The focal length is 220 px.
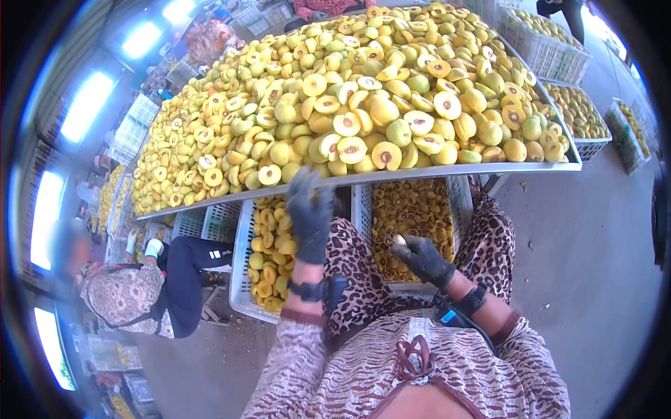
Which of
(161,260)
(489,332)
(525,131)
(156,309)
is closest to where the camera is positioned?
(489,332)

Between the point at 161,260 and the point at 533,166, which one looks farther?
the point at 161,260

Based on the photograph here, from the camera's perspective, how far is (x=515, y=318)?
246 millimetres

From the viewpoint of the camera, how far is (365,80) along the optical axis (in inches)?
18.34

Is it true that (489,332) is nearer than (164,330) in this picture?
Yes

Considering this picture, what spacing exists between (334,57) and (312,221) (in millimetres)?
552

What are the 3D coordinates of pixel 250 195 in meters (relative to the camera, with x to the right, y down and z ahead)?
(-0.267, -0.060, 0.584)

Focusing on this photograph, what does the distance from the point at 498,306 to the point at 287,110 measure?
658 mm

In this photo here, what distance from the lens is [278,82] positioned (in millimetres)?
636

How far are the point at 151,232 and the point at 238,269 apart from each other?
104.5 centimetres

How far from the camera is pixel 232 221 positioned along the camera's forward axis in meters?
1.077

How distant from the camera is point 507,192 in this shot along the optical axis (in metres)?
0.717

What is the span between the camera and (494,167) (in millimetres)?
377

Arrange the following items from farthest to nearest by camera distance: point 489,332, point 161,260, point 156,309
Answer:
point 161,260, point 156,309, point 489,332

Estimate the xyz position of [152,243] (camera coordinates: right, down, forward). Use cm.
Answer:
(-84.3, 12.2, 66.3)

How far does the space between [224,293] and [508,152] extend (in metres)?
1.367

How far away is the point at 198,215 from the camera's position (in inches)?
42.79

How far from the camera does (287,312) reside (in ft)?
1.118

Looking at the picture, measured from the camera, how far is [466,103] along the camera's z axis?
40.4 centimetres

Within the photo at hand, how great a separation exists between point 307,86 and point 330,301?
52.1 cm

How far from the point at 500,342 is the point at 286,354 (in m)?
0.362

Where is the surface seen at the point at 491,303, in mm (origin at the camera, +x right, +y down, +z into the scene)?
(259, 151, 283)
